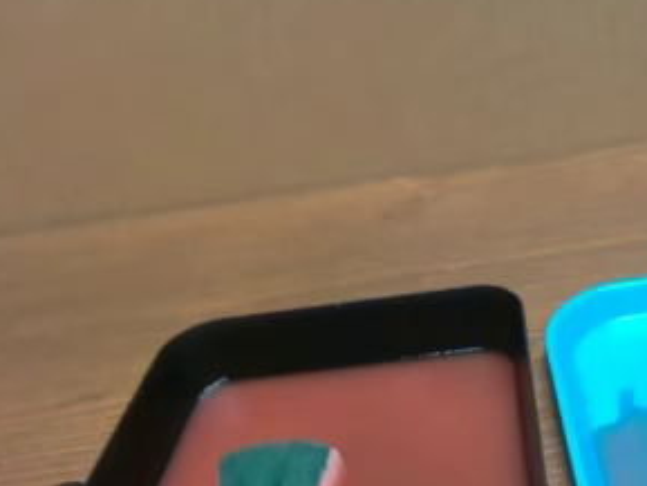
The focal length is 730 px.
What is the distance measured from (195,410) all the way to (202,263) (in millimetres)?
191

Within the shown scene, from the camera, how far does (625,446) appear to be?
0.297 metres

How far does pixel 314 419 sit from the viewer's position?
1.202 ft

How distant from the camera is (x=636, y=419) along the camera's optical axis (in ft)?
1.010

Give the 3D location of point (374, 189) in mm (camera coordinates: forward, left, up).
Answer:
(616, -45, 45)

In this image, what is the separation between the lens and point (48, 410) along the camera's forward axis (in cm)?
44.6

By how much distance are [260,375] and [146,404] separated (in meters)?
0.065

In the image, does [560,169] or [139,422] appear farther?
[560,169]

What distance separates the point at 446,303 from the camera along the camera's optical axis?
367 mm

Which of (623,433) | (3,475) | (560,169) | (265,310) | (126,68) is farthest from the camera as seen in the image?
(126,68)

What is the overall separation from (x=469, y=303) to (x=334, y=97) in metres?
0.295

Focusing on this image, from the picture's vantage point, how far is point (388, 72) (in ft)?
1.945

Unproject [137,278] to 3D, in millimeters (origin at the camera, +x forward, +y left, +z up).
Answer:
(575, 134, -27)

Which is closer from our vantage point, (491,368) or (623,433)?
(623,433)

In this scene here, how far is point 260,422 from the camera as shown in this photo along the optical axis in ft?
1.230

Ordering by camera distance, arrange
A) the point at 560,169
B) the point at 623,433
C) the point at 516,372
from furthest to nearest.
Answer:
1. the point at 560,169
2. the point at 516,372
3. the point at 623,433

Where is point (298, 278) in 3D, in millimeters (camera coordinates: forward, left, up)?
(513, 15, -25)

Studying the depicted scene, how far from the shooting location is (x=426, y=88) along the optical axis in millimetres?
592

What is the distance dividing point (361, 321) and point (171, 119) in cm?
33.6

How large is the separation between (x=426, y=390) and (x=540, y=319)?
8.4cm

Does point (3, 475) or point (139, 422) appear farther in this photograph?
point (3, 475)

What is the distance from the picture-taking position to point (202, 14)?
1.971 feet

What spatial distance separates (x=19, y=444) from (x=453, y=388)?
0.239m
